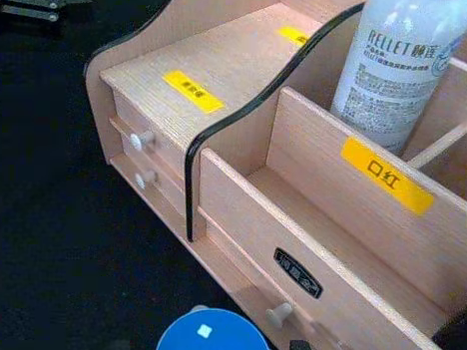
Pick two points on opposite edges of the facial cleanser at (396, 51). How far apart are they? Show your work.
Actual span ≈ 4.4 cm
Opposite edges: (356, 30), (442, 75)
Span in pixels = √((442 - 356)² + (75 - 30)²) = 97 px
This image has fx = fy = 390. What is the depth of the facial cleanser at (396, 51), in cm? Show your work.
Distance = focal length · actual span / span in pixels = 390 · 4.4 / 97 = 17.7 cm
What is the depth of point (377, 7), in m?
0.166
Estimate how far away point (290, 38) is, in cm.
29.1
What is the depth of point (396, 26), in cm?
16.2
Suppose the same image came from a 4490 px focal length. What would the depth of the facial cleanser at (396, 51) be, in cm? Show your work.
Distance = focal length · actual span / span in pixels = 4490 · 4.4 / 97 = 203.7 cm
